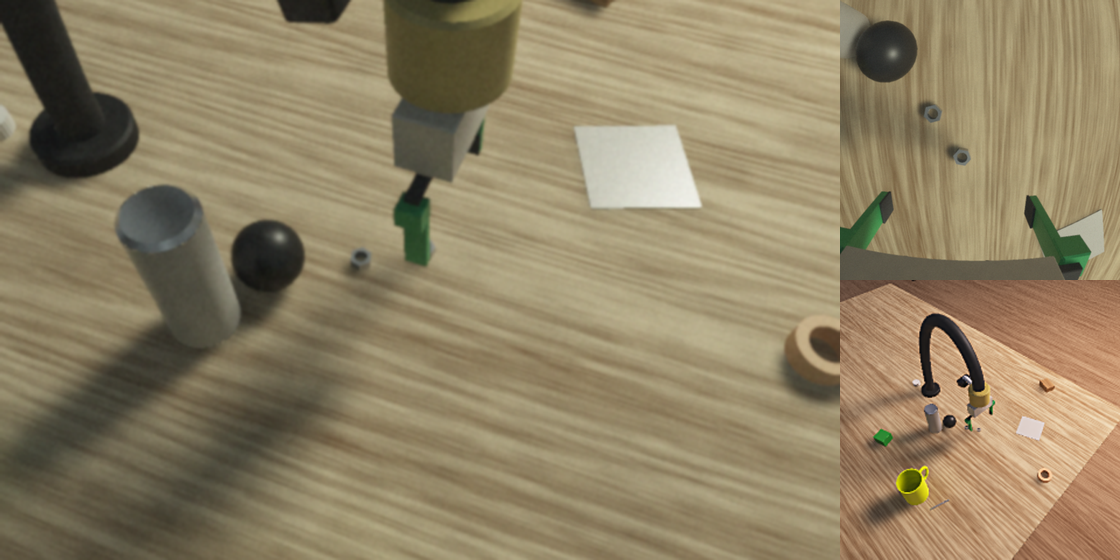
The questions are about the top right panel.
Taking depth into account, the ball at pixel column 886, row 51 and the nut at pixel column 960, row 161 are 128 mm apart.
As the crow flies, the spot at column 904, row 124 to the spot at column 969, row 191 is 102 mm.
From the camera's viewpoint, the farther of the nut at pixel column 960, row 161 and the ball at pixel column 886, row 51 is the nut.
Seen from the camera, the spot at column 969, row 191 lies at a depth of 233 mm.
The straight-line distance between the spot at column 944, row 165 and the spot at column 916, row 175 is 34 mm.
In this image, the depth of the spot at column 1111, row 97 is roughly 212 mm.
